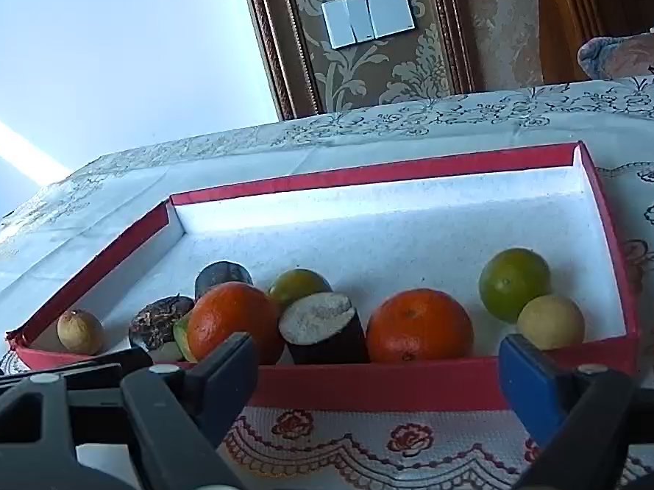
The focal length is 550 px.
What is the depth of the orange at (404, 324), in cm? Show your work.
Real size ≈ 4.2 cm
Opposite edges: (368, 327), (471, 321)
Size in pixels = √((471 − 368)² + (327 − 321)²) = 103 px
Depth = focal length × real size / size in pixels = 550 × 4.2 / 103 = 22.4 cm
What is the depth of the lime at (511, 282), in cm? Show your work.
Real size ≈ 3.3 cm
Opposite edges: (484, 305), (541, 257)
Size in pixels = √((541 − 484)² + (305 − 257)²) = 75 px
Depth = focal length × real size / size in pixels = 550 × 3.3 / 75 = 24.2 cm
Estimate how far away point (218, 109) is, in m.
0.993
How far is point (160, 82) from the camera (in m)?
0.943
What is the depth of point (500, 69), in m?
1.211
